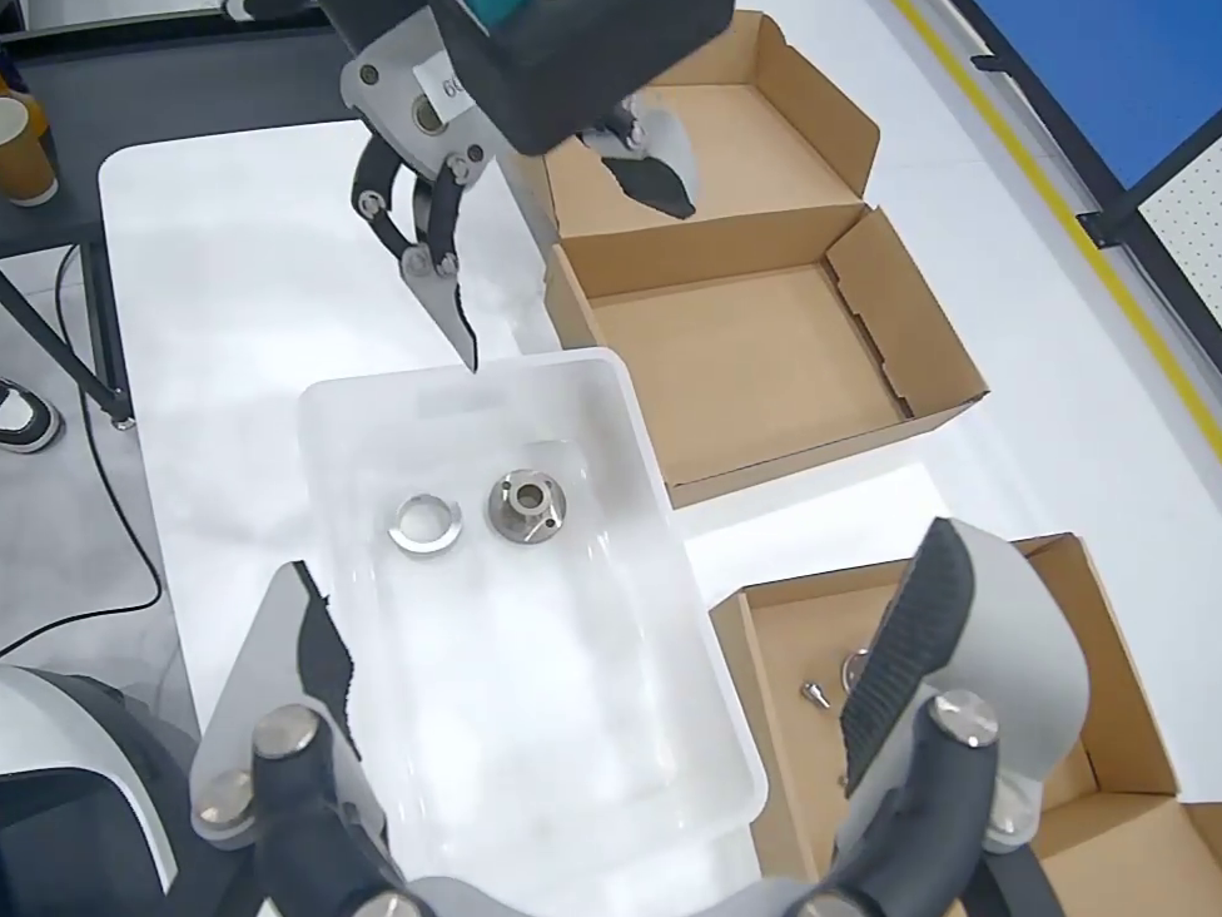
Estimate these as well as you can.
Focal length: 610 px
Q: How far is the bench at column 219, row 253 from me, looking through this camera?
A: Seen from the camera, the bench lies at a depth of 443 millimeters.
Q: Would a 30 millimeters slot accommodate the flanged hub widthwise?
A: no
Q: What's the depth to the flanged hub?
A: The camera sees the flanged hub at a depth of 431 millimeters.
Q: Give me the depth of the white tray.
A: The camera depth at the white tray is 400 millimeters.
